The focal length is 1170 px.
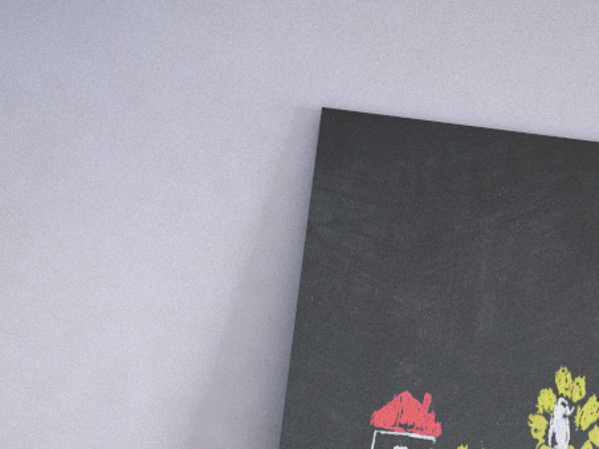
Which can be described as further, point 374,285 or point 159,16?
point 159,16

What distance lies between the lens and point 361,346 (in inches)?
128

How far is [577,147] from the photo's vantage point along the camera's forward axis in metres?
3.45

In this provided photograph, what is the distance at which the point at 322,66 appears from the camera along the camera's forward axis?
3.51 meters

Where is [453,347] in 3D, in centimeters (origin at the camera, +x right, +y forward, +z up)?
(43, 326, -34)

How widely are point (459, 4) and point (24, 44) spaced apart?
4.16 ft

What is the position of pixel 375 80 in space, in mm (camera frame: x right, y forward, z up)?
(218, 3504, 411)

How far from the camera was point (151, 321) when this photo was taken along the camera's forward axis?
3337 mm

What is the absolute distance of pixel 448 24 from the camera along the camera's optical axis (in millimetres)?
3546

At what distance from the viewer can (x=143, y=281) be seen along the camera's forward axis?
3.36 m

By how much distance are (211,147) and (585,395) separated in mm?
1266

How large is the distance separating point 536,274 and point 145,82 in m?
1.25

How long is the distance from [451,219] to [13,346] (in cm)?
129

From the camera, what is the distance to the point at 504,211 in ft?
11.1

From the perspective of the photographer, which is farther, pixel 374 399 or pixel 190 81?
pixel 190 81

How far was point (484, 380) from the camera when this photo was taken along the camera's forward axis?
3.24 meters

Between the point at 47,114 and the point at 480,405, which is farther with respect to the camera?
the point at 47,114

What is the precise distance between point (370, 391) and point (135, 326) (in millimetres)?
695

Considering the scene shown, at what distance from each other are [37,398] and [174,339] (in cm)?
42

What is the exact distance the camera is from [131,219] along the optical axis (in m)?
3.39

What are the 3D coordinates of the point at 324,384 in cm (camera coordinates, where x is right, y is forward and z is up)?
(7, 321, -44)
